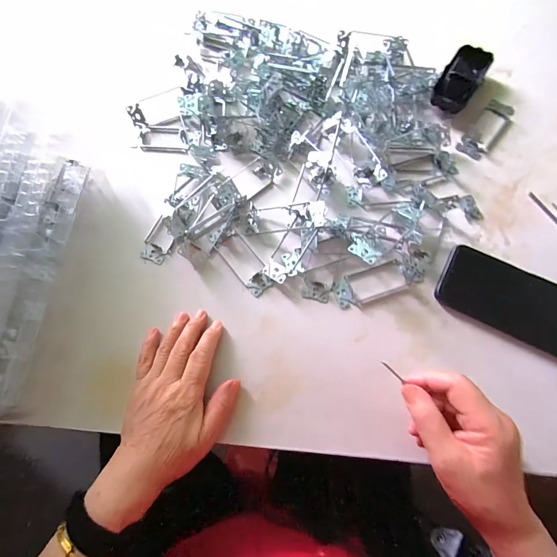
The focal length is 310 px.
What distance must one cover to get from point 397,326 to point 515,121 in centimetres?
34.5

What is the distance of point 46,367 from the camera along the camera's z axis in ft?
1.140

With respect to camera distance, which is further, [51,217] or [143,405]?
[51,217]

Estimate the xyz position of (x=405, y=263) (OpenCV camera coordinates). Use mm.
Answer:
(152, -18, 371)

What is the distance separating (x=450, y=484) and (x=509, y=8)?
0.712m

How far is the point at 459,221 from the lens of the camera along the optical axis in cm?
39.0

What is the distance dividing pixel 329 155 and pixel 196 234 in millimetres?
201

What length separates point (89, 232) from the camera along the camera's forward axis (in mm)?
398

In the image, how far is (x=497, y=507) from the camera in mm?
238

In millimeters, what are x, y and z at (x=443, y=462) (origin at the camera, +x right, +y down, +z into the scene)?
(137, 153, 256)

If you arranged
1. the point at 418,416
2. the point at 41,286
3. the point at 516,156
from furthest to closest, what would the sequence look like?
1. the point at 516,156
2. the point at 41,286
3. the point at 418,416

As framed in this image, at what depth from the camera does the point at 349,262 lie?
0.385 metres

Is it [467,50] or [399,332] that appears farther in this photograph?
[467,50]

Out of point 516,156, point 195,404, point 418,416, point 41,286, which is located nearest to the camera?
point 418,416

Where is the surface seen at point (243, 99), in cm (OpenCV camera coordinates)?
(-5.1, -25.8, 44.7)

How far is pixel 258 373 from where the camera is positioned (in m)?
0.346

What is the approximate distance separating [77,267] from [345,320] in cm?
32.9

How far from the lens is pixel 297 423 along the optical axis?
33.1cm

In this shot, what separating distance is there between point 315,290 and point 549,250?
0.926ft

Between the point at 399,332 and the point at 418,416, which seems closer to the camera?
the point at 418,416

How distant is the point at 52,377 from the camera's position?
350mm

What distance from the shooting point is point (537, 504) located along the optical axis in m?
0.494

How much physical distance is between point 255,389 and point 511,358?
28.3 centimetres
